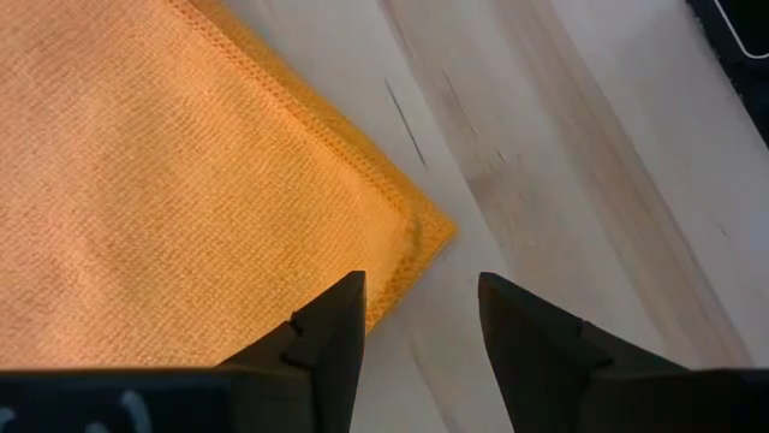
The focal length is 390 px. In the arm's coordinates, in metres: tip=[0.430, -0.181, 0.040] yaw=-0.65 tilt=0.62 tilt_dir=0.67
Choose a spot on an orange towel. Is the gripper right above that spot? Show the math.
Orange towel: at (201, 196)
Where the gripper would land: (408, 292)
Offset right in the picture ≈ -0.067 m
Offset up in the picture ≈ 0.029 m
Picture right, in the arm's axes = (cos(yaw), sin(yaw)) = (cos(-0.65), sin(-0.65)) = (0.796, -0.605)
Picture up, in the arm's axes = (-sin(yaw), cos(yaw)) = (0.605, 0.796)
Move = offset right × picture right + offset up × picture up = -0.067 × (0.796, -0.605) + 0.029 × (0.605, 0.796) = (-0.036, 0.064) m
Target = tip + move = (0.430, -0.181) + (-0.036, 0.064) = (0.394, -0.117) m
Distance to move = √((-0.036)² + 0.064²) = 0.073 m
Lined up (within 0.02 m)? 0.073 ≥ 0.02, so no
